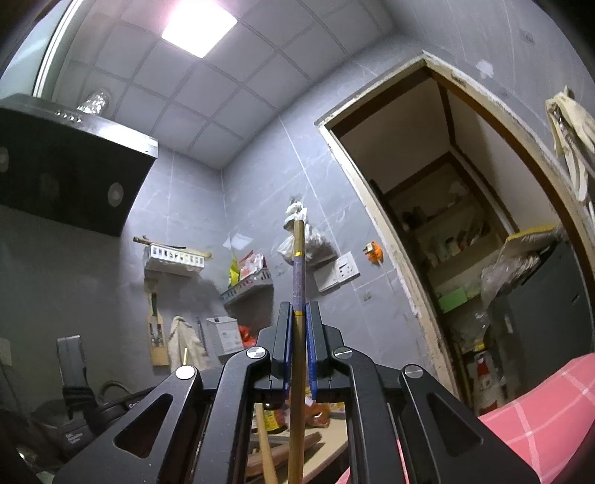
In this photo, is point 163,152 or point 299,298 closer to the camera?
point 299,298

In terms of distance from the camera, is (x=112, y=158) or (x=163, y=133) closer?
(x=112, y=158)

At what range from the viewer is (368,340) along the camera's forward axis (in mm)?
693

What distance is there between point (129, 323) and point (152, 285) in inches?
7.83

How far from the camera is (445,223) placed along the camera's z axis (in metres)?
1.69

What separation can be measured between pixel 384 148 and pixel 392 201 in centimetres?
58.7

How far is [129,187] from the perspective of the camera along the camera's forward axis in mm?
579

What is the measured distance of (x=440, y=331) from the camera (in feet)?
2.00

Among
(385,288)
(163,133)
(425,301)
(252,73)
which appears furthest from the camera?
(163,133)

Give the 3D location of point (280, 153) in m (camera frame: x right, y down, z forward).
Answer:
(-0.083, -0.517, 1.171)

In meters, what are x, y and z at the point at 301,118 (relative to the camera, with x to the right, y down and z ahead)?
(0.031, -0.726, 1.134)

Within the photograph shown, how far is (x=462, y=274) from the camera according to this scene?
60.47 inches

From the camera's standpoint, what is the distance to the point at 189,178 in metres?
1.27

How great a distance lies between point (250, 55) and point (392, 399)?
1.39 meters

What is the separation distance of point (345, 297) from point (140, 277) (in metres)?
0.80

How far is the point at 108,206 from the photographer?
1.978ft

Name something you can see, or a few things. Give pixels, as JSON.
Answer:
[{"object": "wall bag", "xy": [309, 242]}]

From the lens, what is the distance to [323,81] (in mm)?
1086
